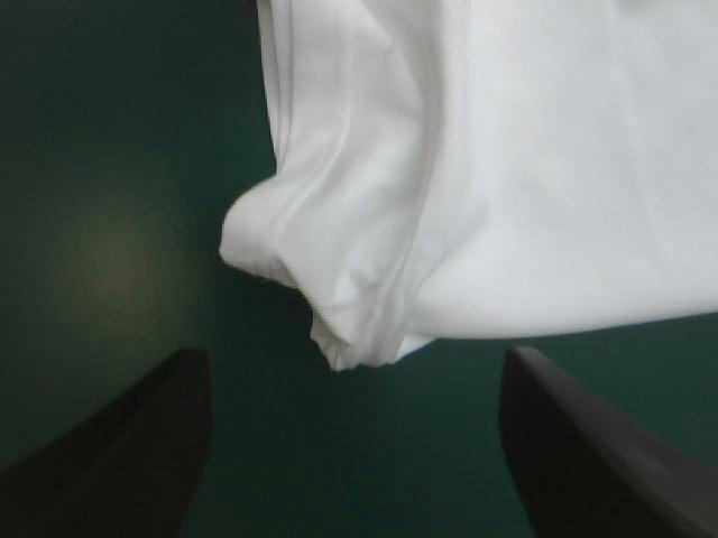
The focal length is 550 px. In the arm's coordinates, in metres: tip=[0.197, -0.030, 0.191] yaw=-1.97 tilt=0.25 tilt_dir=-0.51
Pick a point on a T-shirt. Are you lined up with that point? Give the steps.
T-shirt: at (497, 165)
Where the gripper would land: (353, 309)
Offset right in the image ≈ 0.062 m
Offset up in the image ≈ 0.049 m
Image right, in the arm's axes = (cos(yaw), sin(yaw)) = (cos(-1.97), sin(-1.97)) = (-0.389, -0.921)
Image up, in the arm's axes = (-sin(yaw), cos(yaw)) = (0.921, -0.389)
Move = offset right · image right + offset up · image up = 0.062 · (-0.389, -0.921) + 0.049 · (0.921, -0.389) = (0.021, -0.076) m
Goal = tip + move = (0.197, -0.030) + (0.021, -0.076) = (0.218, -0.106) m
Length of the move = √(0.021² + (-0.076)²) = 0.079 m
Lined up (within 0.02 m)? 0.079 ≥ 0.02, so no
